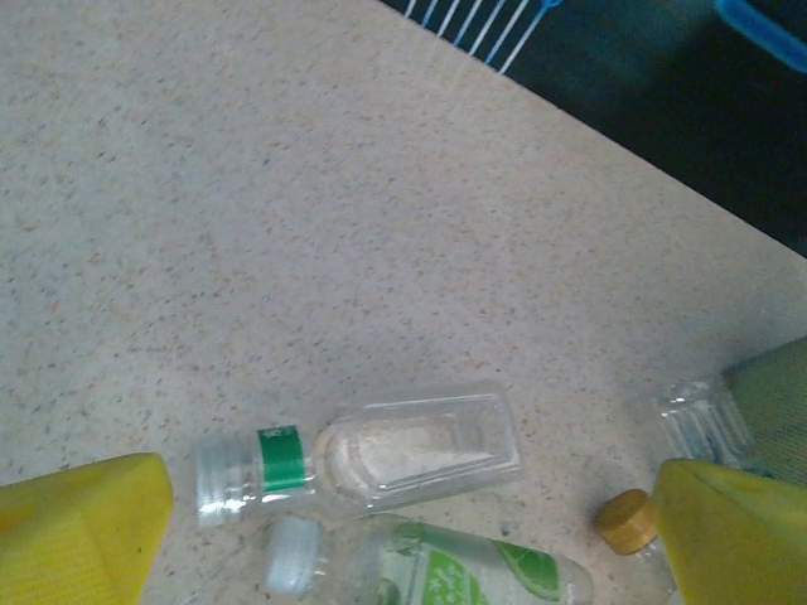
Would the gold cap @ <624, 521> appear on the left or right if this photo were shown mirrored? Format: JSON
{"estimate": "left"}
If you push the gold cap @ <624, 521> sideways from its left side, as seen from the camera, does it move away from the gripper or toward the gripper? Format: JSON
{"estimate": "away from the gripper"}
